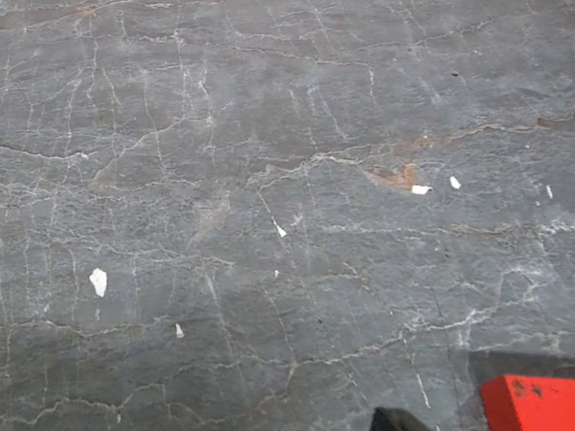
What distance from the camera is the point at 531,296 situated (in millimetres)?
189

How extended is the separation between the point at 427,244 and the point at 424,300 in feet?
0.07

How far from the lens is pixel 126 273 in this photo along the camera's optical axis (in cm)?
16.2

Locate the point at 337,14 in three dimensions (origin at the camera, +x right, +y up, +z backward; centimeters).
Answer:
(2.3, 9.9, -25.5)

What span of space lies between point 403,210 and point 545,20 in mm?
140

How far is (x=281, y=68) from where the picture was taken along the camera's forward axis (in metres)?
0.23

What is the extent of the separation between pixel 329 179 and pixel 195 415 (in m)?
0.10

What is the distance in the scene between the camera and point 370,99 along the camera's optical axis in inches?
8.92

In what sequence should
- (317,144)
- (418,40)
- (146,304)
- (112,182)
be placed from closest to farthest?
(146,304)
(112,182)
(317,144)
(418,40)

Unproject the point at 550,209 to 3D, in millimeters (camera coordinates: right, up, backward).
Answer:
(92, 3, -210)

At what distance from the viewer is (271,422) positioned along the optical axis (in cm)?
14.9

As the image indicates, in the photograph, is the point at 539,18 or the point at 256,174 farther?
the point at 539,18

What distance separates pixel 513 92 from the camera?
241 mm

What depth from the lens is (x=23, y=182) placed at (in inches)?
6.77

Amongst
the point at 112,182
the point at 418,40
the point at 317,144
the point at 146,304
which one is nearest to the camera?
the point at 146,304

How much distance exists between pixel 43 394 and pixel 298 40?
191 mm

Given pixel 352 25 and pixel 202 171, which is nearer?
pixel 202 171

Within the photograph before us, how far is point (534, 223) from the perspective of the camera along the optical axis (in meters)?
0.20

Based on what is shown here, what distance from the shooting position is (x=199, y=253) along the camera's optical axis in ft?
0.56

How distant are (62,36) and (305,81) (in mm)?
127

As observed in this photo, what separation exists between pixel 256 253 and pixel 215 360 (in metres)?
0.04

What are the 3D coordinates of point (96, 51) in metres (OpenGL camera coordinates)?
(-0.096, 0.079, -0.217)

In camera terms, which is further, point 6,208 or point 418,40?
point 418,40
